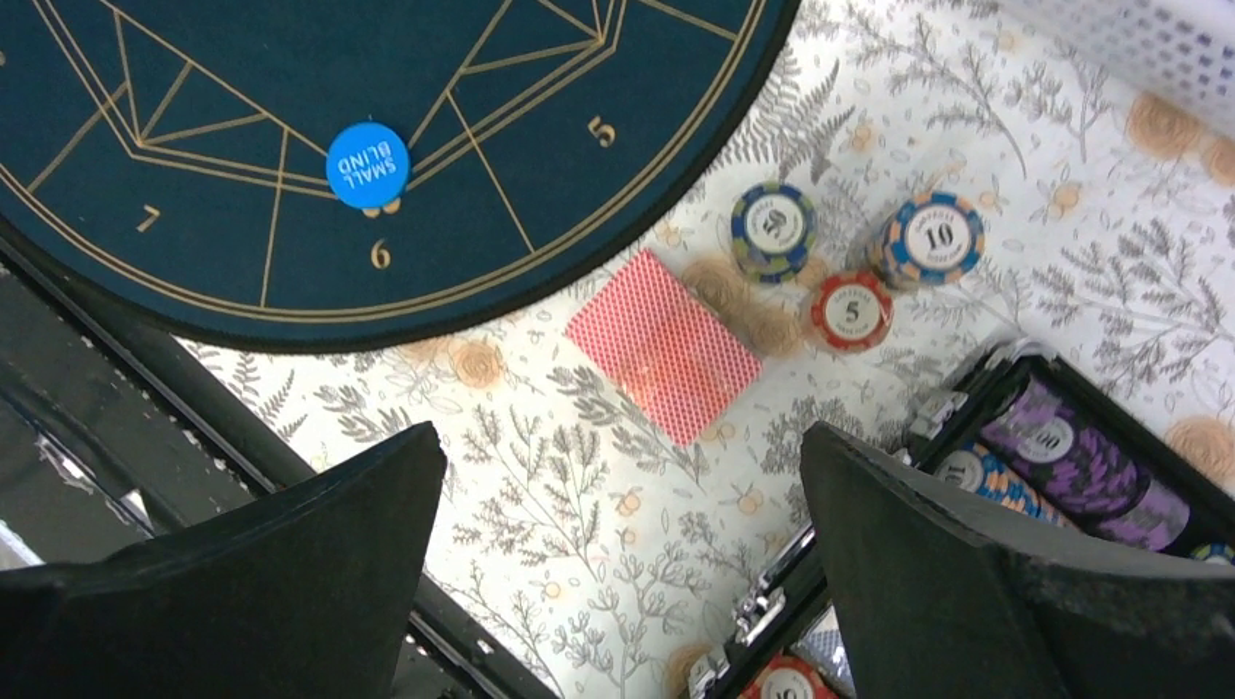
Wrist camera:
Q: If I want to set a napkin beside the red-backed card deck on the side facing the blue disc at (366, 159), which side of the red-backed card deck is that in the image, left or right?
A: left
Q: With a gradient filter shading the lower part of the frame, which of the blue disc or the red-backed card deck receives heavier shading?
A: the red-backed card deck
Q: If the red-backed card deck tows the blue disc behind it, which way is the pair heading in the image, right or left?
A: right
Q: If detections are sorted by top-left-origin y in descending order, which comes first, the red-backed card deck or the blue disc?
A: the red-backed card deck
